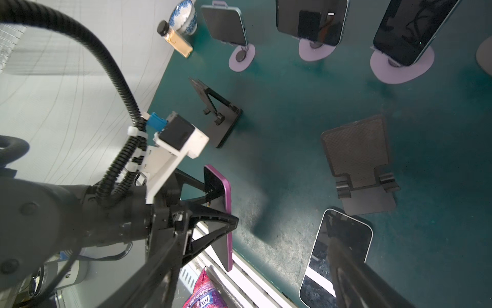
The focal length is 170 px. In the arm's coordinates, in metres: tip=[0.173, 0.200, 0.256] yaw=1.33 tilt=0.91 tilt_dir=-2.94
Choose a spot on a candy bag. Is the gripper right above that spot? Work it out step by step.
Candy bag: at (205, 297)
Going straight down, the gripper lands at: (321, 223)
Error right in the picture ≈ -0.224 m
Error up in the picture ≈ -0.129 m
Picture right, in the arm's axes = (cos(yaw), sin(yaw)) = (cos(1.33), sin(1.33)) = (0.238, 0.971)
Picture up, in the arm's axes = (-sin(yaw), cos(yaw)) = (-0.971, 0.238)
Move = error right × picture right + error up × picture up = -0.224 × (0.238, 0.971) + (-0.129) × (-0.971, 0.238) = (0.072, -0.248) m
Goal = tip + move = (0.173, 0.200) + (0.072, -0.248) = (0.245, -0.048) m
Length of the move = √(0.072² + (-0.248)²) = 0.258 m
Lined up (within 0.02 m)? 0.258 ≥ 0.02, so no
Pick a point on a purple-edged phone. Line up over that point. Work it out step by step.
Purple-edged phone: at (217, 183)
Going straight down, the gripper lands at: (321, 223)
Error right in the picture ≈ -0.101 m
Error up in the picture ≈ 0.050 m
Picture right, in the arm's axes = (cos(yaw), sin(yaw)) = (cos(1.33), sin(1.33)) = (0.238, 0.971)
Picture up, in the arm's axes = (-sin(yaw), cos(yaw)) = (-0.971, 0.238)
Move = error right × picture right + error up × picture up = -0.101 × (0.238, 0.971) + 0.050 × (-0.971, 0.238) = (-0.073, -0.086) m
Goal = tip + move = (0.173, 0.200) + (-0.073, -0.086) = (0.100, 0.114) m
Length of the move = √((-0.073)² + (-0.086)²) = 0.113 m
Lined up before moving (within 0.02 m)? 0.113 ≥ 0.02, so no
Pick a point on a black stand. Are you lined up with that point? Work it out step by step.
Black stand: at (228, 113)
Going straight down, the gripper lands at: (321, 223)
Error right in the picture ≈ -0.200 m
Error up in the picture ≈ 0.244 m
Picture right, in the arm's axes = (cos(yaw), sin(yaw)) = (cos(1.33), sin(1.33)) = (0.238, 0.971)
Picture up, in the arm's axes = (-sin(yaw), cos(yaw)) = (-0.971, 0.238)
Move = error right × picture right + error up × picture up = -0.200 × (0.238, 0.971) + 0.244 × (-0.971, 0.238) = (-0.285, -0.136) m
Goal = tip + move = (0.173, 0.200) + (-0.285, -0.136) = (-0.112, 0.064) m
Length of the move = √((-0.285)² + (-0.136)²) = 0.316 m
Lined up (within 0.02 m)? 0.316 ≥ 0.02, so no
